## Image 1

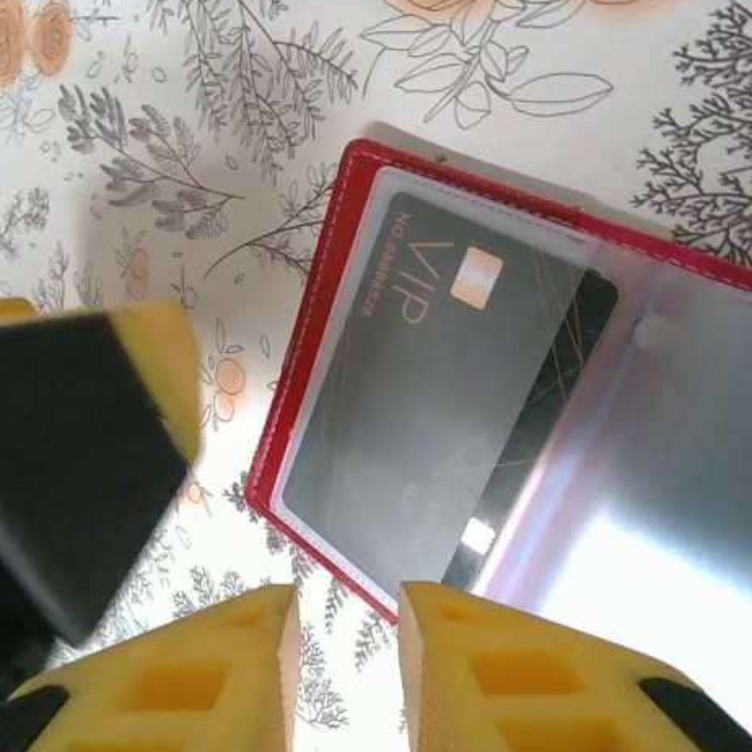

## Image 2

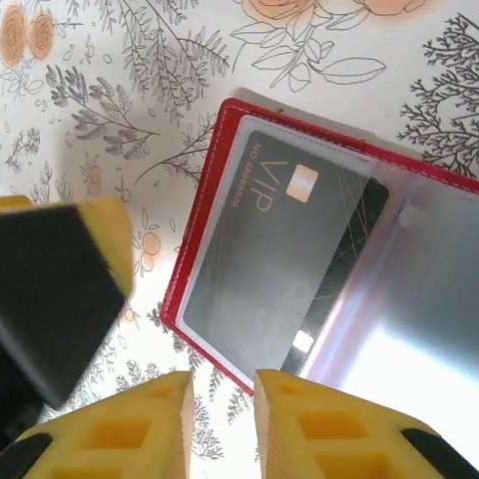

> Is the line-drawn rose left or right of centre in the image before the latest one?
Left.
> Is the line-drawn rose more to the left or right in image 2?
Left.
